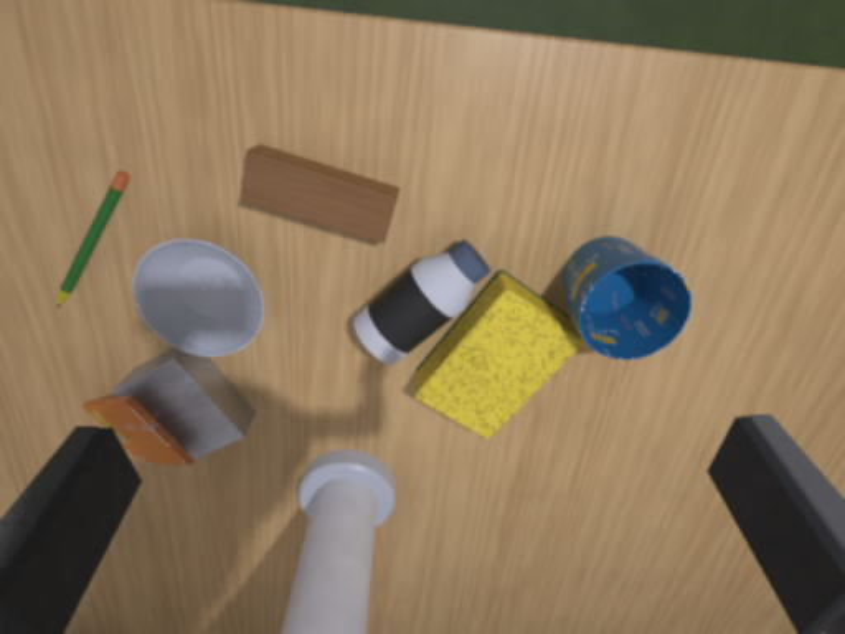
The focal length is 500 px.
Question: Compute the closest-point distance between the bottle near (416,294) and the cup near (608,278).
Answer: about 2.2 inches

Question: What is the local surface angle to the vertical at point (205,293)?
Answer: about 90 degrees

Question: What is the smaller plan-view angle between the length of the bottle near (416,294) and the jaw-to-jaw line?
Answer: about 42 degrees

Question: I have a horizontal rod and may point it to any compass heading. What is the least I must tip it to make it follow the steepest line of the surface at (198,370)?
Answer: about 89 degrees

